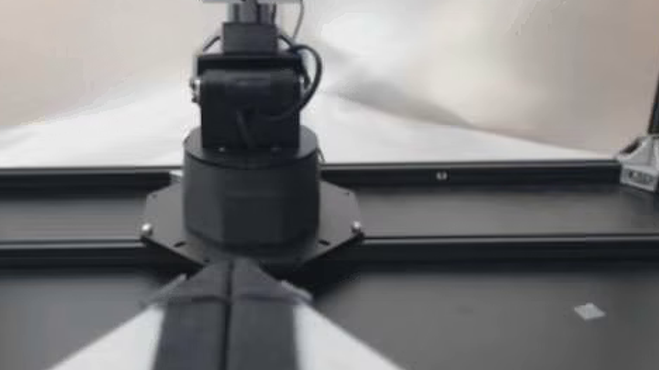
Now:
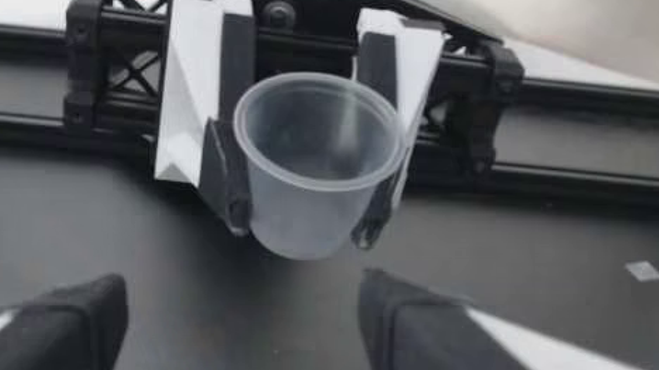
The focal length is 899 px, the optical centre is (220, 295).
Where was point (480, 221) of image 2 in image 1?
[450, 286]
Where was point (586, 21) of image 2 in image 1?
[526, 109]
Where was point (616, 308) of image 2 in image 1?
[564, 343]
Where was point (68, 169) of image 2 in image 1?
[108, 281]
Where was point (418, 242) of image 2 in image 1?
[399, 308]
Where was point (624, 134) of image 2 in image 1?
[569, 199]
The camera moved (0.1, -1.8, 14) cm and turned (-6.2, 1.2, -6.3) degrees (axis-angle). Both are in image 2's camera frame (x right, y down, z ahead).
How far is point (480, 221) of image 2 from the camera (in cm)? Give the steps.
Match in image 1: (450, 286)
Lens distortion: small
Corrected for the turn = (450, 286) rotated by (6.2, -1.2, 6.3) degrees = (436, 213)
Disparity in x = 436 - 480 = -44 px
Pixels from centre = 436 - 220 = 216 px
Depth = (focal length * move right - pixels from centre * move ahead) / disparity = (899 * 0.1 - 216 * 14) / (-44) = (89.9 - 3024) / (-44) = -2934.1 / (-44) = 66.7 cm
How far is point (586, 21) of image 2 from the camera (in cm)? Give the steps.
Match in image 1: (526, 109)
Lens distortion: small
Corrected for the turn = (526, 109) rotated by (6.2, -1.2, 6.3) degrees = (537, 42)
Disparity in x = 537 - 586 = -49 px
Pixels from centre = 537 - 220 = 317 px
Depth = (focal length * move right - pixels from centre * move ahead) / disparity = (899 * 0.1 - 317 * 14) / (-49) = (89.9 - 4438) / (-49) = -4348.1 / (-49) = 88.7 cm
